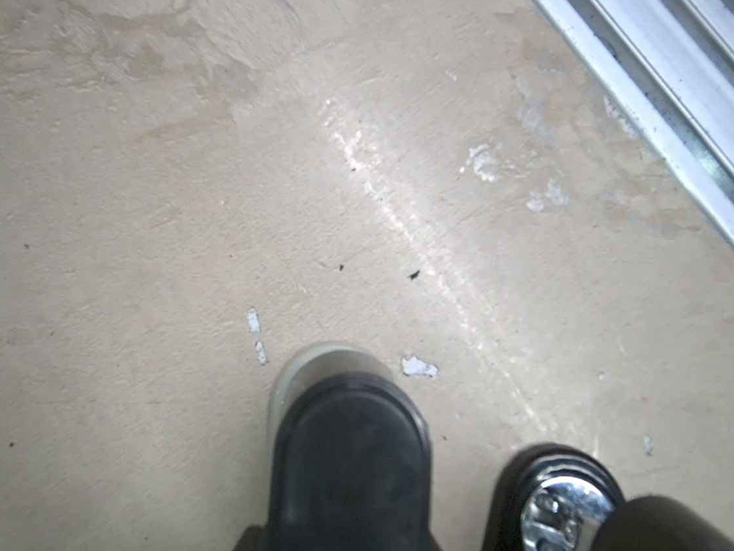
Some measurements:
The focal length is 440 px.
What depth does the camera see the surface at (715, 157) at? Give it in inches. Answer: About 6.5 in from the camera.
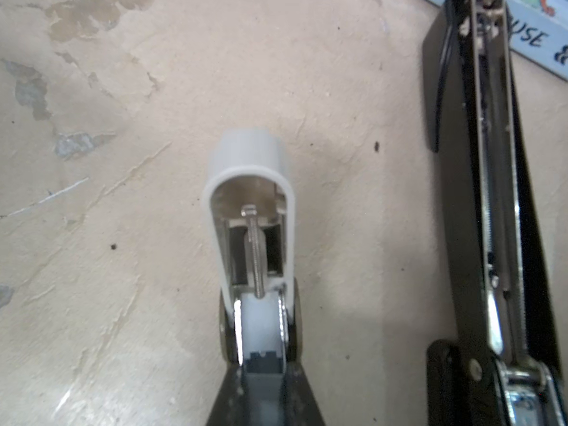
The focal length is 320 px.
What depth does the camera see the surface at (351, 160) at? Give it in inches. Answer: About 5.8 in from the camera.
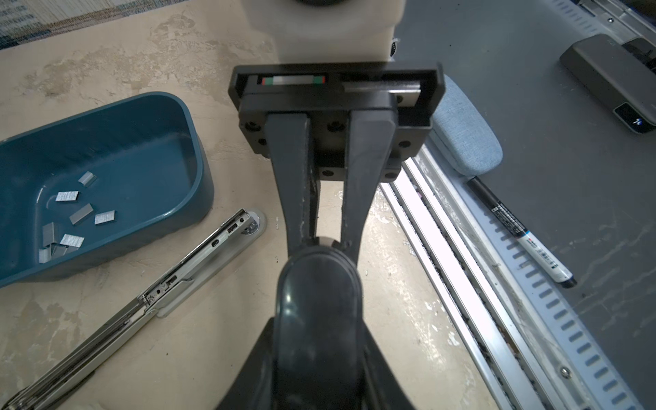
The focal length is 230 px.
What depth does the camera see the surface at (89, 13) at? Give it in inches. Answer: About 18.3 in from the camera.
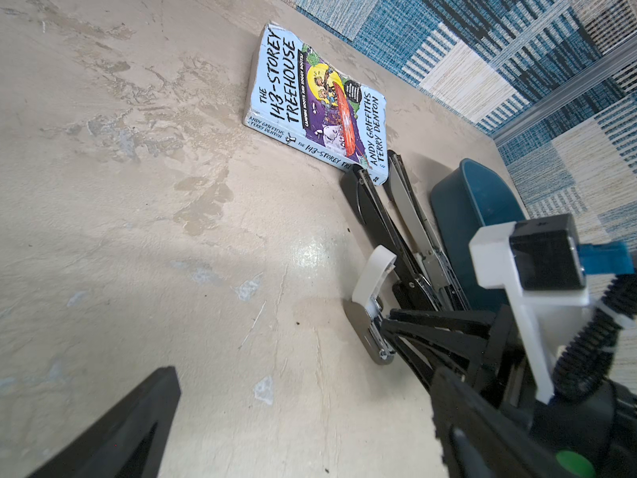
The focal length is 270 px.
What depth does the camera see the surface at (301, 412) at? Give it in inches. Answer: About 8.1 in from the camera.
